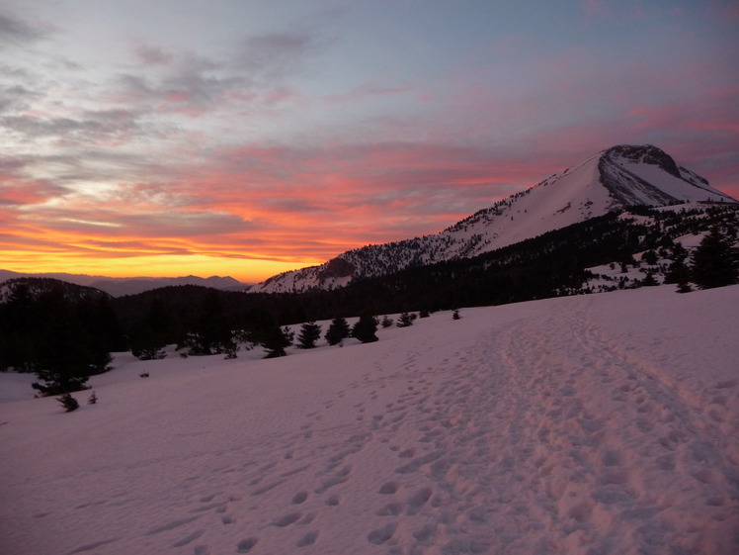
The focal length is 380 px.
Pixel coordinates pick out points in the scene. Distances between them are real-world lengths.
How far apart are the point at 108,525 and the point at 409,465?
13.9ft

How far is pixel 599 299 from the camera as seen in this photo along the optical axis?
96.7 ft

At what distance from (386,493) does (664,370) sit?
721 centimetres

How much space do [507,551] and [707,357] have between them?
810 cm

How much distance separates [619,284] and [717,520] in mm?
60987

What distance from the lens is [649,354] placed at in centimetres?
1002

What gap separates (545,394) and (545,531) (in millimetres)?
4683

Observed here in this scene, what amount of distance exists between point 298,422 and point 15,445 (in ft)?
25.9

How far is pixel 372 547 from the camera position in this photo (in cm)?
409

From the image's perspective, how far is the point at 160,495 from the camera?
5.80 meters

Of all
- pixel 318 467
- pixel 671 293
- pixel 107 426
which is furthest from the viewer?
pixel 671 293

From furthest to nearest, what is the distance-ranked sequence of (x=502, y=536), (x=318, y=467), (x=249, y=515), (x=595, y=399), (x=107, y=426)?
(x=107, y=426)
(x=595, y=399)
(x=318, y=467)
(x=249, y=515)
(x=502, y=536)

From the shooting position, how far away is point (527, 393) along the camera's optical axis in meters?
8.62

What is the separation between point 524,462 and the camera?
5.62 metres

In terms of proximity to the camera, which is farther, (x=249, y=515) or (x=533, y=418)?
(x=533, y=418)

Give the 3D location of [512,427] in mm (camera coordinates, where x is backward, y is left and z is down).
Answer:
(-6840, -2591, 2725)

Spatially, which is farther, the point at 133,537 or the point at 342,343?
the point at 342,343

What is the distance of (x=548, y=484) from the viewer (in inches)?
196

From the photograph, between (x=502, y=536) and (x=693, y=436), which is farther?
(x=693, y=436)

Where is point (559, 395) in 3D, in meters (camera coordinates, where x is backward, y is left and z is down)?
(-8.14, -4.11, 2.54)

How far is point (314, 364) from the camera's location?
16125mm

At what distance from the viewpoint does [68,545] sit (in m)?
4.74

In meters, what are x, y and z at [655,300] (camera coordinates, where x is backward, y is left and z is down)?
(-22.47, -17.05, 1.35)
